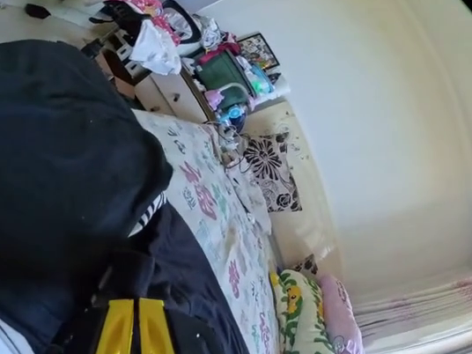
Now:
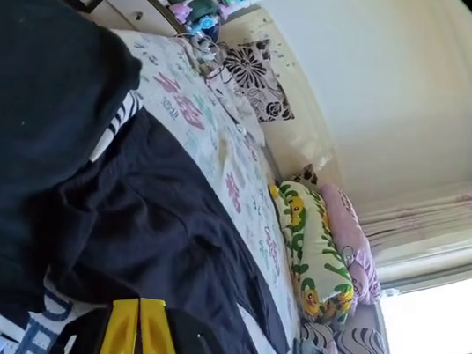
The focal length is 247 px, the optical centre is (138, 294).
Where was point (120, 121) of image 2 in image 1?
[148, 217]
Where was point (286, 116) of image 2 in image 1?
[294, 208]
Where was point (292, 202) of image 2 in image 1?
[290, 290]
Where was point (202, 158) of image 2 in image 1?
[210, 247]
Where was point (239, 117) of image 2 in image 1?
[250, 206]
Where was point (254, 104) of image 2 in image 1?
[266, 194]
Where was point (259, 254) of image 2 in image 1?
[251, 338]
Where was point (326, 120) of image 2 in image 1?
[331, 213]
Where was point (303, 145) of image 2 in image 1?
[308, 234]
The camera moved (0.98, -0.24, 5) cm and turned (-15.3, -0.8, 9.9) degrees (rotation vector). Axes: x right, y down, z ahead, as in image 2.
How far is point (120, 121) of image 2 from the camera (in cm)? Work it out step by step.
In image 1: (148, 217)
Lens distortion: too large to triangulate
Estimated depth ≈ 20.1 cm
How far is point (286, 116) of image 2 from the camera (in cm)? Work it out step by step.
In image 1: (294, 208)
Lens distortion: too large to triangulate
Estimated depth ≈ 120.9 cm
